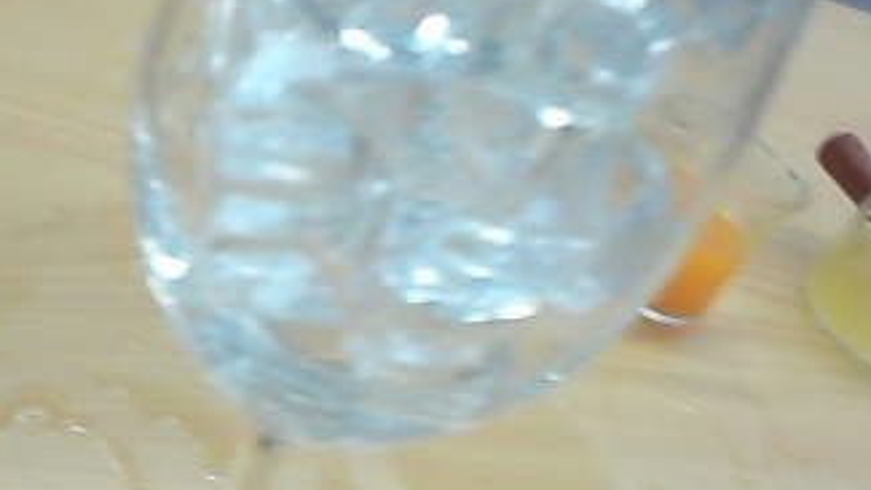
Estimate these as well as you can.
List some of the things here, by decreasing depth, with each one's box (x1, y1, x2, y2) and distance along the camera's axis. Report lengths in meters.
- ice cube: [343, 303, 515, 420], 0.152 m
- ice cube: [204, 244, 343, 324], 0.150 m
- ice cube: [209, 190, 297, 244], 0.149 m

